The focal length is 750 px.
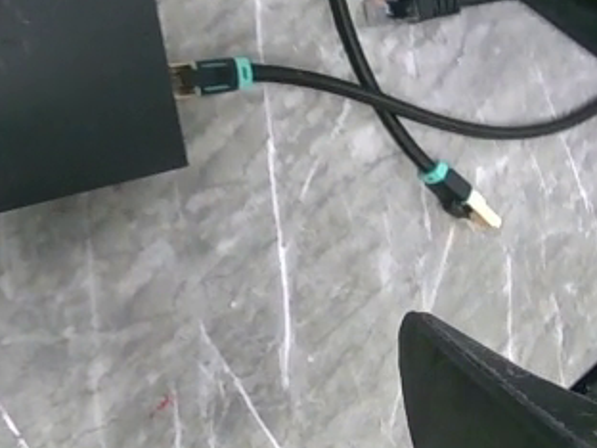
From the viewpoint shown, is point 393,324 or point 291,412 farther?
point 393,324

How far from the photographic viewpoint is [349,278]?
31.8 cm

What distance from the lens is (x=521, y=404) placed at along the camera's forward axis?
0.320 ft

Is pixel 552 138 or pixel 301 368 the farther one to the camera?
pixel 552 138

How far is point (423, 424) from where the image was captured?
0.437 feet

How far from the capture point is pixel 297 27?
0.965 ft

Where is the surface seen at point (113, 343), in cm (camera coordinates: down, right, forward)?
(4.3, -6.6, 26.3)

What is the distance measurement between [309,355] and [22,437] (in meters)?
0.12

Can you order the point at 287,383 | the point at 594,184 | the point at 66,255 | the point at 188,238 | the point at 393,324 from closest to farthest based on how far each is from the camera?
the point at 66,255 < the point at 188,238 < the point at 287,383 < the point at 393,324 < the point at 594,184

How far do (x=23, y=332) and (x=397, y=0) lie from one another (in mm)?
199

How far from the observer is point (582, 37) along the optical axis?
0.22m

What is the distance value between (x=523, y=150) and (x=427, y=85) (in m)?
0.07

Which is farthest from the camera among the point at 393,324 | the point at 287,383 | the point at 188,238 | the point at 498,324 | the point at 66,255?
the point at 498,324

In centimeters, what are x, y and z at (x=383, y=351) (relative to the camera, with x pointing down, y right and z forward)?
(5.6, 3.6, 33.2)

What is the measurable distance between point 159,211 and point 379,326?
0.12 meters

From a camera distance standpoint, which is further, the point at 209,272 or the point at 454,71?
the point at 454,71

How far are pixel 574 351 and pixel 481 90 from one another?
0.489 feet

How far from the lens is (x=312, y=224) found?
30.6 centimetres

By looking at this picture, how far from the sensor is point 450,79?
13.40 inches

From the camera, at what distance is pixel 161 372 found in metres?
0.27

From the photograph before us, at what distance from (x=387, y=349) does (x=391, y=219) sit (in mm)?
57

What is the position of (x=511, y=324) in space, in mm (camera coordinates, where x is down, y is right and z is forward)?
(49, 102, 375)

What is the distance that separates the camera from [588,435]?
0.290 feet
